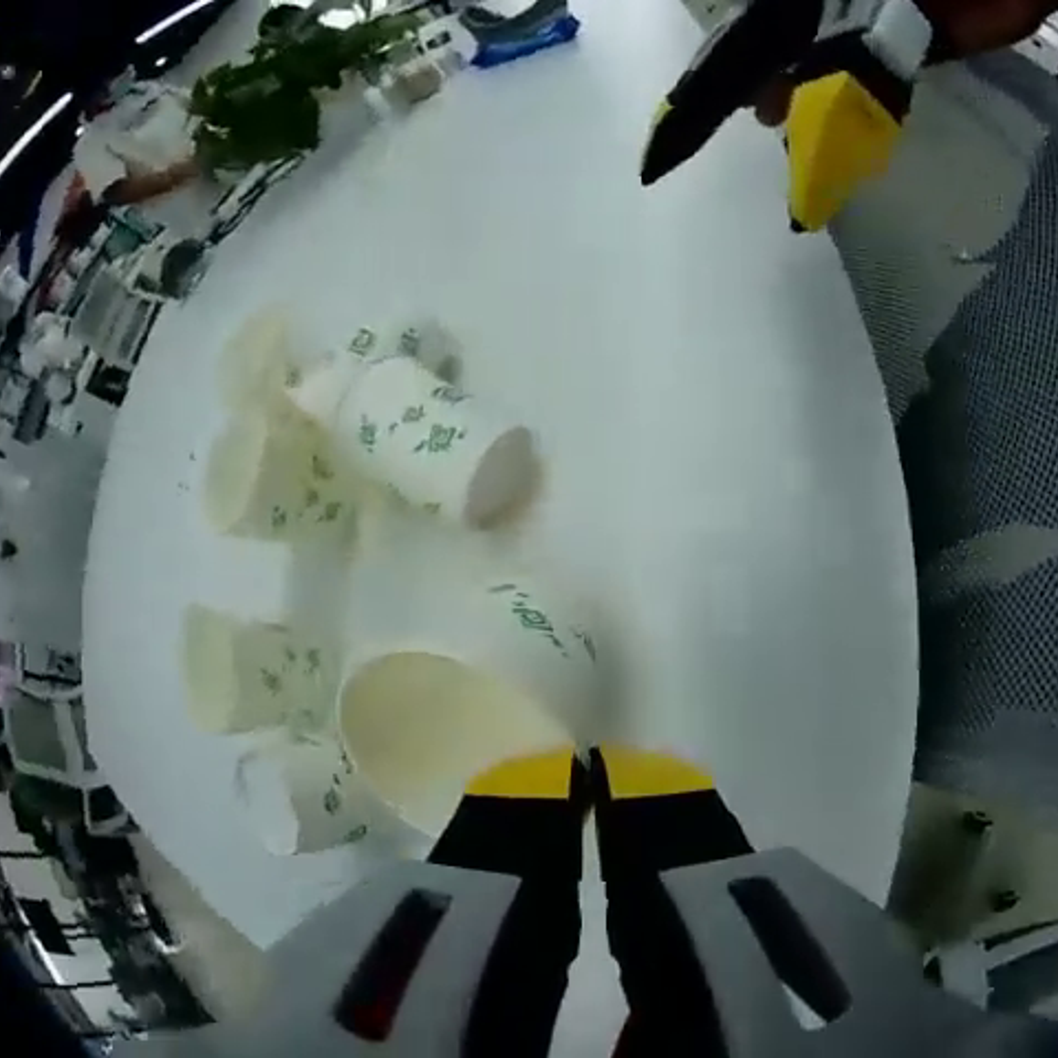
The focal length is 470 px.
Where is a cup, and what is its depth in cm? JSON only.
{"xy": [406, 428], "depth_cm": 18.8}
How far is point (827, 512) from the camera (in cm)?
18.4
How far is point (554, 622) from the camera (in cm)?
13.4
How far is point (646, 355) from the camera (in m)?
0.23
